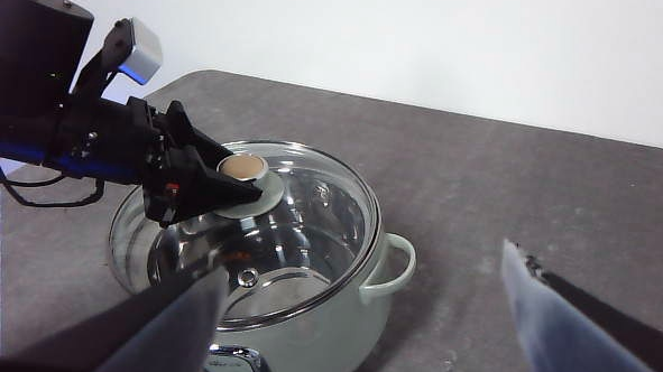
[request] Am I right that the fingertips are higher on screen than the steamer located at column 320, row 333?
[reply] yes
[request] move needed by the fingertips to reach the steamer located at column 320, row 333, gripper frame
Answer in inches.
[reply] left 1, down 8, forward 9
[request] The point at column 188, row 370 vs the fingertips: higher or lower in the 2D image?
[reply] lower
